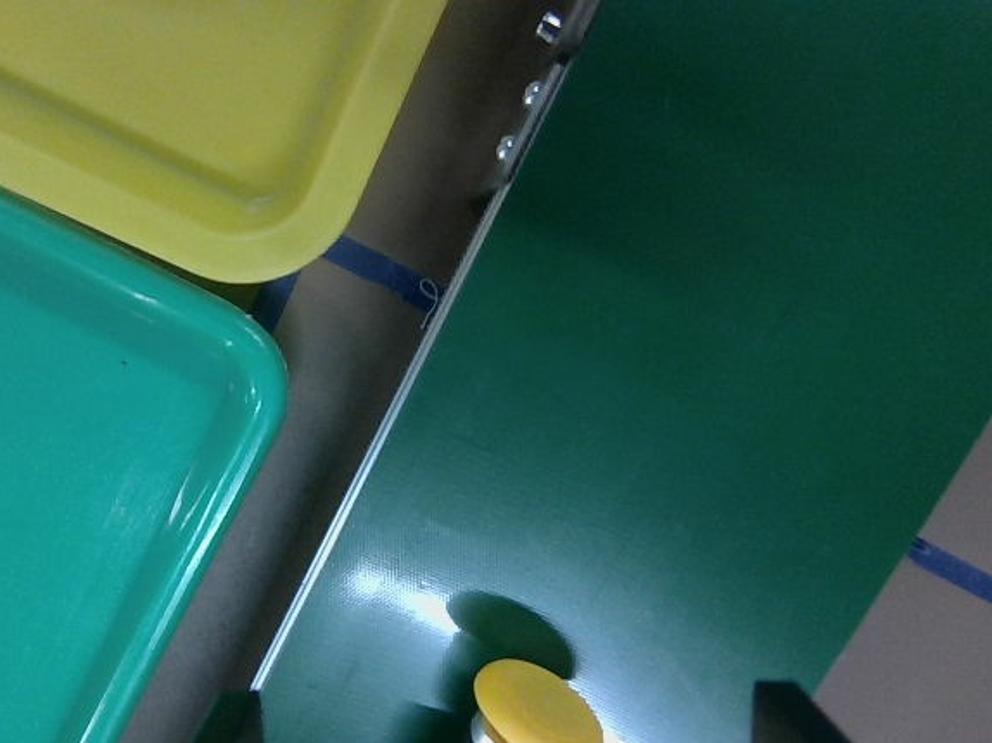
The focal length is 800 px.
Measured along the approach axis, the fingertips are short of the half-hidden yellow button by 2.1 inches.
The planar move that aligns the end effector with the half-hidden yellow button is 0.6 inches right and 1.2 inches down.
